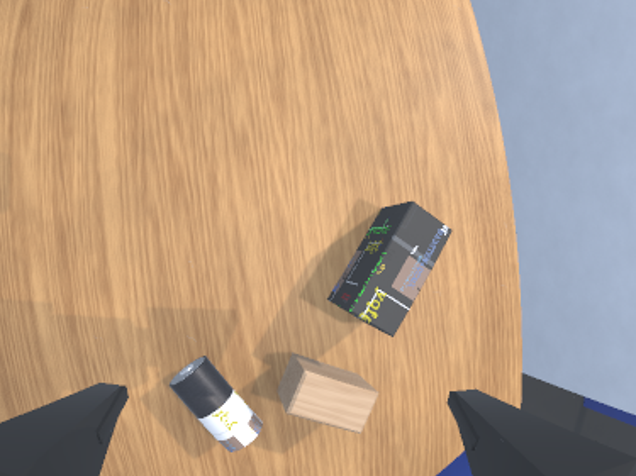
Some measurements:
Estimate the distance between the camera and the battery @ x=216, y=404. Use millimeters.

197mm

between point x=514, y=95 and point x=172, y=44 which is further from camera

point x=514, y=95

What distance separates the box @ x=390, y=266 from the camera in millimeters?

199mm

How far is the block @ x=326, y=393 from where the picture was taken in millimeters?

197mm

